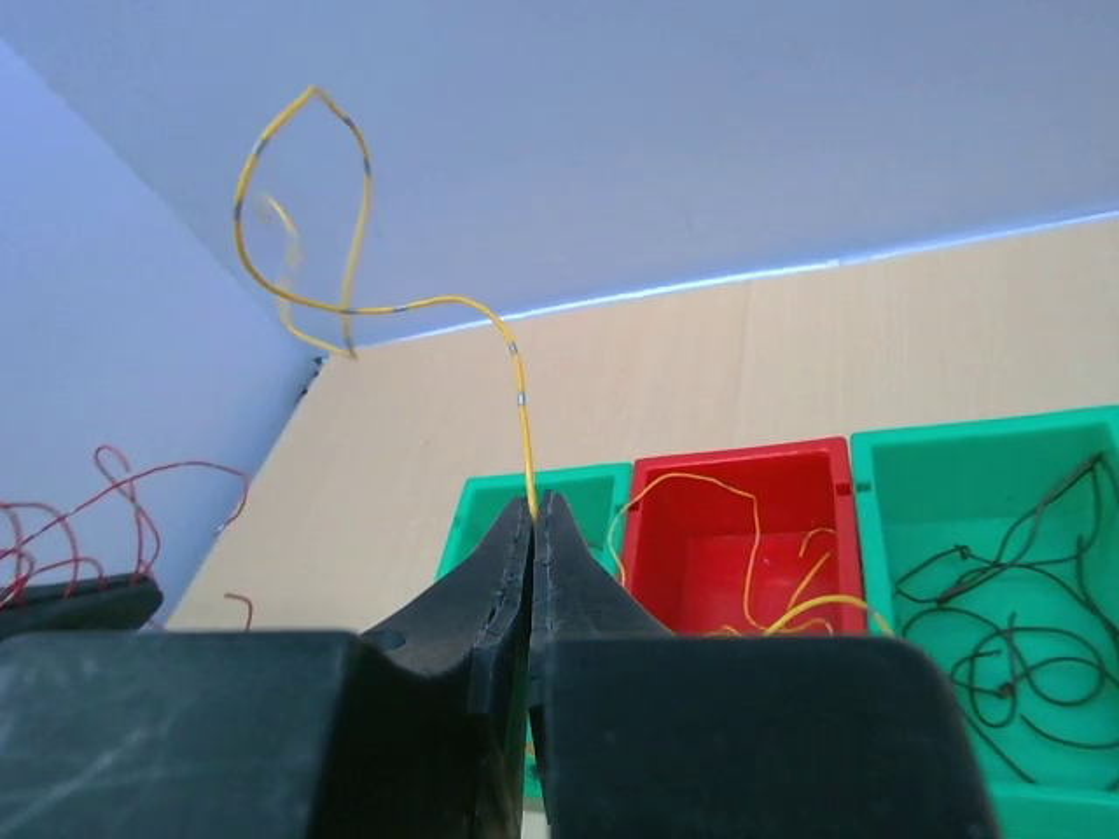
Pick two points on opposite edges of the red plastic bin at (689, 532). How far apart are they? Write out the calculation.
Physical size ≈ 11.7 cm
Opposite edges: (623, 554), (855, 529)
Size in pixels = √((855 - 623)² + (554 - 529)²) = 233 px
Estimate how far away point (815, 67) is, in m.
0.47
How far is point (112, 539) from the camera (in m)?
0.64
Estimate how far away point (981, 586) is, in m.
0.36
